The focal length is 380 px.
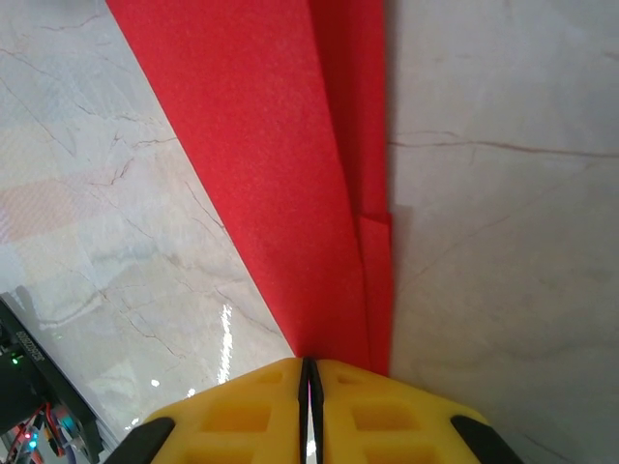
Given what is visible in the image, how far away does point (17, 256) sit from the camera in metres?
0.262

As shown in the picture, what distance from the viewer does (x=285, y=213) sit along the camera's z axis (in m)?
0.076

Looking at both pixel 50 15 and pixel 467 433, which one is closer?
pixel 467 433

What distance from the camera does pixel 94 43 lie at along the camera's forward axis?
4.12 inches

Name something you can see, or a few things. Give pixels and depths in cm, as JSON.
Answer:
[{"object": "paper", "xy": [291, 145], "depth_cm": 6.9}]

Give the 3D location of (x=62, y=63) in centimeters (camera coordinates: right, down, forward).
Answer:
(-7.8, -5.4, 12.0)

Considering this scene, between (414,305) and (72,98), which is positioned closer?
(414,305)

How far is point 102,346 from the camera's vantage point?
0.208 m

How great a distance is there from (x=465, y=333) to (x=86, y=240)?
0.158 metres

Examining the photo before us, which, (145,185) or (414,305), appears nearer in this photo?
(414,305)

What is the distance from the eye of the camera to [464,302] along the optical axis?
0.204 feet

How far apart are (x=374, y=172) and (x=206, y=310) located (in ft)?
0.255

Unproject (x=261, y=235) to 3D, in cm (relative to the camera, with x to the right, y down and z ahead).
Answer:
(-0.9, 0.0, 8.3)

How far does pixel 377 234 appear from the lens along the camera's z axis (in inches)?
2.62

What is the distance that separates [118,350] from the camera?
0.192m

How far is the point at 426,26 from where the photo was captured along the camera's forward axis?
0.051 metres

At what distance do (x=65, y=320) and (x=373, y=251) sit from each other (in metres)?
0.244

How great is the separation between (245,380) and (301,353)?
0.74 inches
